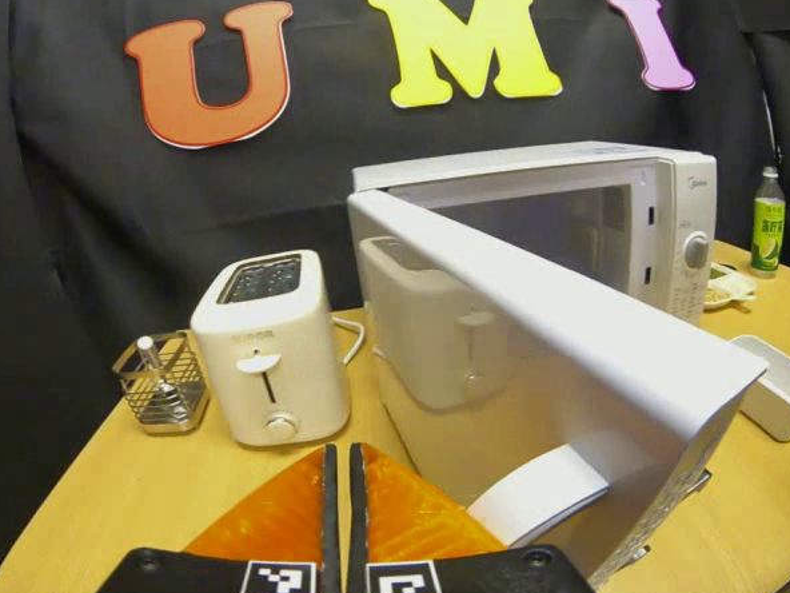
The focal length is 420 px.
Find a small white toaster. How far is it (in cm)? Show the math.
Pixel: (259, 318)
Opposite edges: (204, 366), (333, 337)
Apparent size = sqrt((333 - 204)^2 + (366 - 337)^2) = 132 px
Physical size ≈ 11.7 cm
Distance = focal length * physical size / apparent size = 420 * 11.7 / 132 = 37.2 cm
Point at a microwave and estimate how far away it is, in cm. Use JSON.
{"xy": [603, 205], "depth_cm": 43.1}
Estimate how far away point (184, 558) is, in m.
0.06
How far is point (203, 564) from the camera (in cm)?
6.3
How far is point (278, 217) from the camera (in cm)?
73.0
